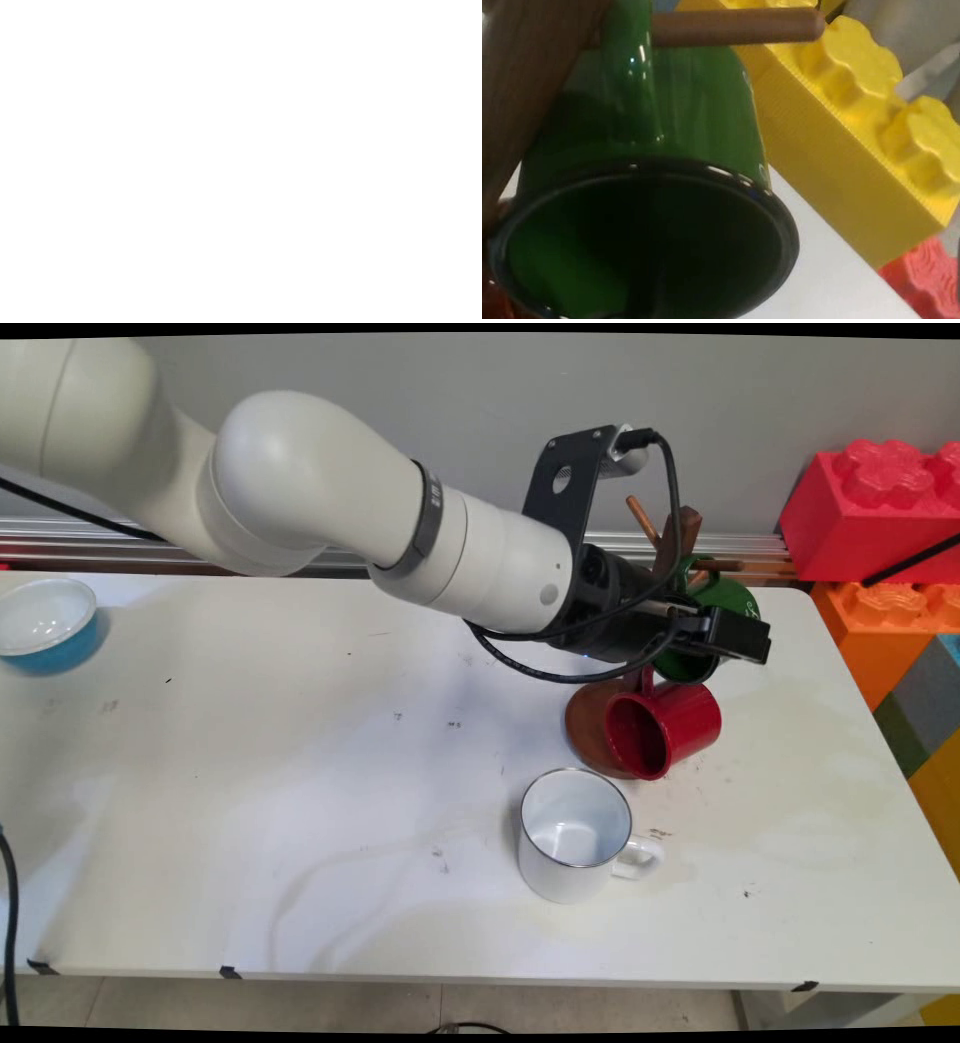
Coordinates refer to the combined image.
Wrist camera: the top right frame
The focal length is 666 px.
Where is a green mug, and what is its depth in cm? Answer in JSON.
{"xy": [652, 164], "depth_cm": 16.5}
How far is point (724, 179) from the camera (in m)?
0.171
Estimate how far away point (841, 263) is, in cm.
55.3
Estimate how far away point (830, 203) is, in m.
0.901
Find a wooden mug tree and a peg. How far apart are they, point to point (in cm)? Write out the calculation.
Wooden mug tree: pixel (519, 108), depth ≈ 17.8 cm
Peg: pixel (739, 24), depth ≈ 16.8 cm
Offset across the image ≈ 6.1 cm
Depth offset = 17.8 - 16.8 = 1.0 cm
Total distance = √(offset across the image² + depth offset²) = √(6.1² + 1.0²) = 6.2 cm
